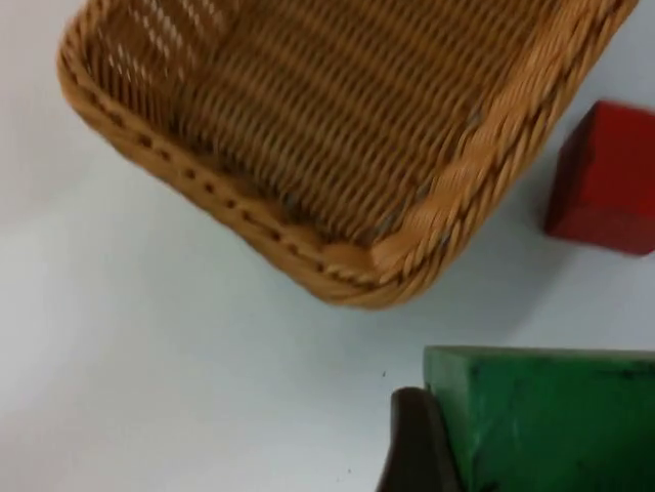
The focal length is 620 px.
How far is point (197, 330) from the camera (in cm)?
30.9
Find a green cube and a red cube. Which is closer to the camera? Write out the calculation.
Green cube: at (548, 420), depth ≈ 8.3 cm
Red cube: at (606, 194), depth ≈ 26.5 cm
Compare the depths: 8.3 < 26.5
Answer: green cube
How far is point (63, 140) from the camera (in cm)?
33.3
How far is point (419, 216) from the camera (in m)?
0.280
